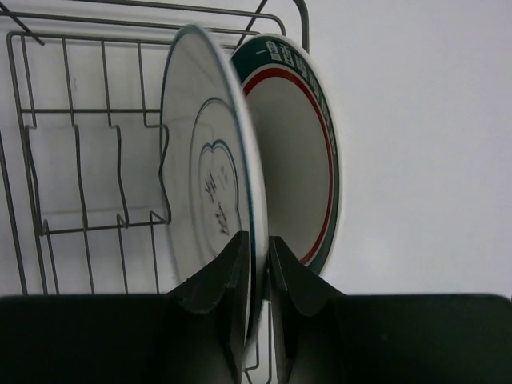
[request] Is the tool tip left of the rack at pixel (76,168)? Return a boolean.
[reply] false
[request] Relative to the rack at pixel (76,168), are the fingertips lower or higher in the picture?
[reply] lower
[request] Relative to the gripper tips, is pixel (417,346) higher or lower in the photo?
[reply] lower
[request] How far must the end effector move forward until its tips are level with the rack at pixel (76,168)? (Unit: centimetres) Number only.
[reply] 14.0
